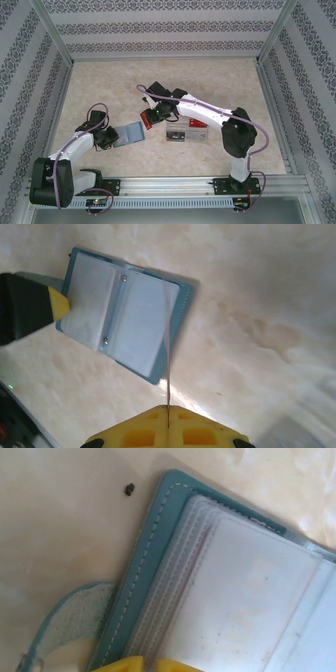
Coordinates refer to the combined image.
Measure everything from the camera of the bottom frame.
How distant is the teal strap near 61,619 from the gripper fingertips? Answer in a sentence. That's about 3.7 cm.
